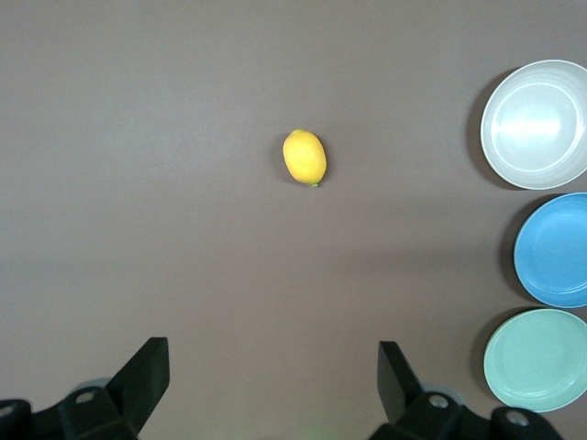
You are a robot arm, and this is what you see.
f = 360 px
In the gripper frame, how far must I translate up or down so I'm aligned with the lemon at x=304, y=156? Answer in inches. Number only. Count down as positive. -5.1
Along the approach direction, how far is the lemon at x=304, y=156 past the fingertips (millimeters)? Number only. 381
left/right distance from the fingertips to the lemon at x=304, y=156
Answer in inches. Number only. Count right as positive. 0.9
